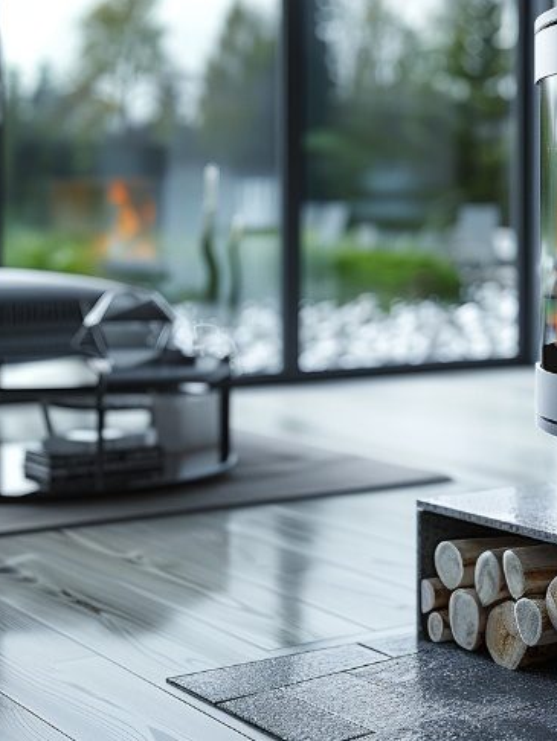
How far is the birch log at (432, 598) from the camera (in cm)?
248.6
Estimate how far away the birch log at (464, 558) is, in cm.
243.0
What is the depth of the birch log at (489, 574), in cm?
235.2
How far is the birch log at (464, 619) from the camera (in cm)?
239.8
